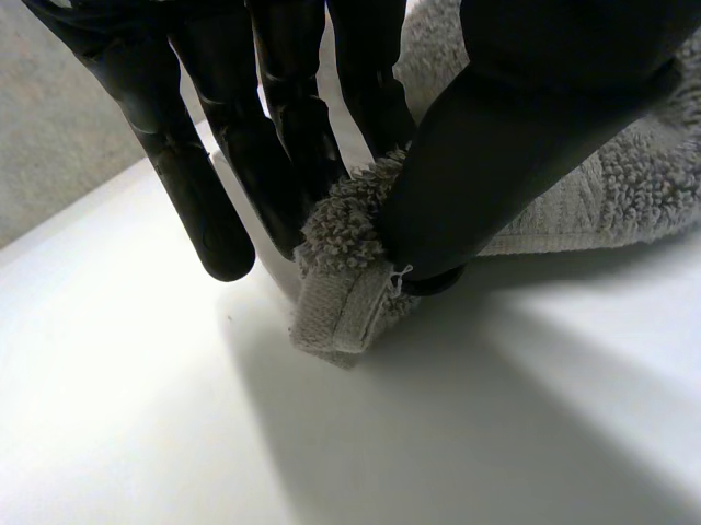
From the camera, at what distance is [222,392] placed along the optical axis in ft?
0.564

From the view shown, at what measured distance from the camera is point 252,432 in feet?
0.500

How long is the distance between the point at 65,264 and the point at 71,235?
82 mm

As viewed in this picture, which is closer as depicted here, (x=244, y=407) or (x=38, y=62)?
(x=244, y=407)

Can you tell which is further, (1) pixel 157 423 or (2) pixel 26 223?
(2) pixel 26 223

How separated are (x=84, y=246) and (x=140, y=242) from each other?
10.0 centimetres

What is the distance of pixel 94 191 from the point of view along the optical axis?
63.0cm

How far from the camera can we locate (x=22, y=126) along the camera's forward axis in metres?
0.582

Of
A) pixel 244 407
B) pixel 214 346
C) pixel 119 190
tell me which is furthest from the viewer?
pixel 119 190

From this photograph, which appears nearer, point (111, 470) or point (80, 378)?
point (111, 470)

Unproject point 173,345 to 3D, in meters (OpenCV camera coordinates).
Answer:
(-0.087, 0.039, 0.210)

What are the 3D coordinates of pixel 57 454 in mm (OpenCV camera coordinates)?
(-129, 83, 187)

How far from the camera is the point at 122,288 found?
0.923 feet

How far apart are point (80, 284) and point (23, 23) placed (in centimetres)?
45.0

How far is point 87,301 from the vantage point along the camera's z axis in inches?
11.43

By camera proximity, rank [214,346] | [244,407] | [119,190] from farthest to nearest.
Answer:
[119,190]
[214,346]
[244,407]

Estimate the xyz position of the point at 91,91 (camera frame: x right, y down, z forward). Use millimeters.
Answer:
(-368, -248, 602)

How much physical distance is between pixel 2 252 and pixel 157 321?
54.0cm

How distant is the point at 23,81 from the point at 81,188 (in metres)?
0.152

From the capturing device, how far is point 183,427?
168mm

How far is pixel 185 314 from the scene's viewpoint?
0.735 ft

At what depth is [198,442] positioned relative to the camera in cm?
16.0

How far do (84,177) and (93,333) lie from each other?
1.595 ft
